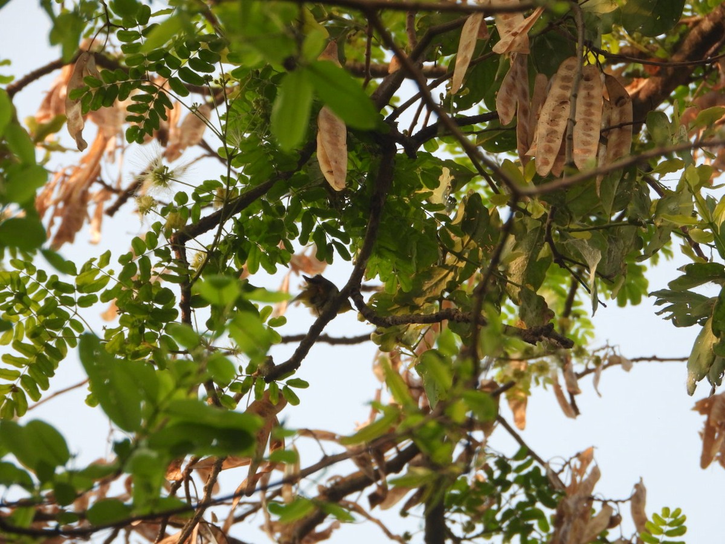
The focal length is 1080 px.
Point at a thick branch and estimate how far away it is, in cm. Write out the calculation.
Position in the image: (356, 272)
Endpoints: (271, 381), (395, 150)
Span in the image = sqrt((395 - 271)**2 + (381 - 150)**2) = 262 px
Real span ~ 39.4 cm
Distance from the camera = focal length * real span / span in the image = 1080 * 39.4 / 262 = 162.4 cm
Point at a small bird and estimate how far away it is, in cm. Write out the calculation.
Position in the image: (320, 295)
Endpoints: (303, 289), (351, 307)
Span in the image = sqrt((351 - 303)**2 + (307 - 289)**2) = 51 px
Real span ~ 8.9 cm
Distance from the camera = focal length * real span / span in the image = 1080 * 8.9 / 51 = 188.5 cm
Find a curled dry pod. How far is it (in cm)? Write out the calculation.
Position in the image: (554, 116)
Endpoints: (540, 174), (570, 57)
Span in the image = sqrt((570 - 540)**2 + (174 - 57)**2) = 121 px
Real span ~ 17.2 cm
Distance from the camera = focal length * real span / span in the image = 1080 * 17.2 / 121 = 153.5 cm
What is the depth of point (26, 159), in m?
1.106
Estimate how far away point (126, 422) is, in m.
1.068
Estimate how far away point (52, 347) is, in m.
1.595
